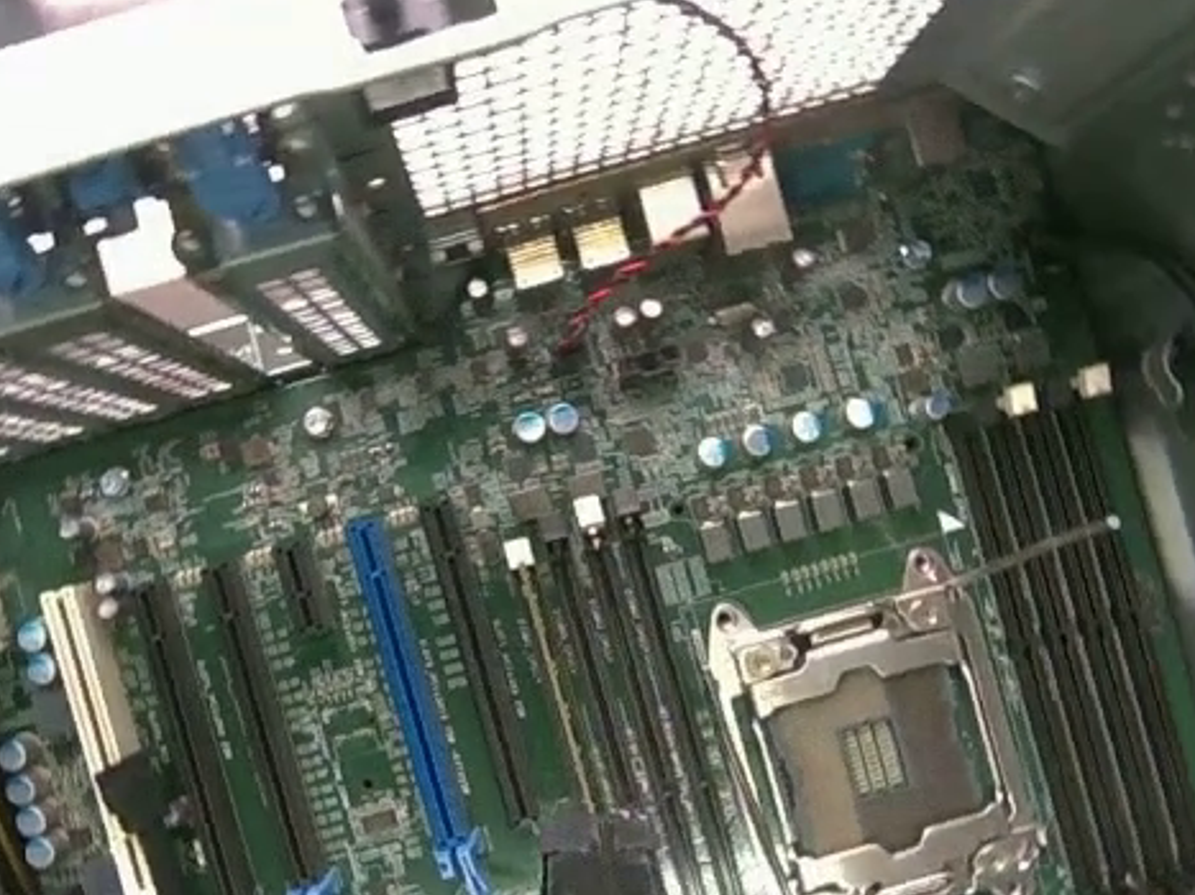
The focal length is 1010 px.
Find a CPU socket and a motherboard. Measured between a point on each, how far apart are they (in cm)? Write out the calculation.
CPU socket: at (876, 763), depth ≈ 27.5 cm
Motherboard: at (774, 574), depth ≈ 27.6 cm
Offset across the image ≈ 5.9 cm
Depth offset = 27.6 - 27.5 = 0.1 cm
Total distance = √(offset across the image² + depth offset²) = √(5.9² + 0.1²) = 5.9 cm
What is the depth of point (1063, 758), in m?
0.27
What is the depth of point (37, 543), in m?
0.28
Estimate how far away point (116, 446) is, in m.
0.28
